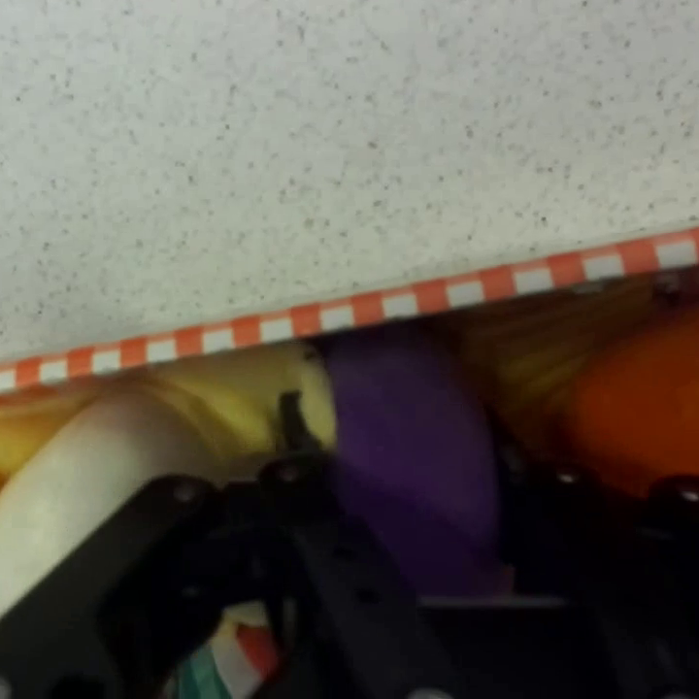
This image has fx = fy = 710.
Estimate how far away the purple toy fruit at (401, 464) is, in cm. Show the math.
Physical size ≈ 3.2 cm
Opposite edges: (337, 471), (494, 454)
Apparent size = √((494 - 337)² + (471 - 454)²) = 158 px
Depth = focal length · physical size / apparent size = 710 · 3.2 / 158 = 14.4 cm
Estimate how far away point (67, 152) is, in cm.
21.5
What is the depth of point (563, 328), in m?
0.172
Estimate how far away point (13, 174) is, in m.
0.220
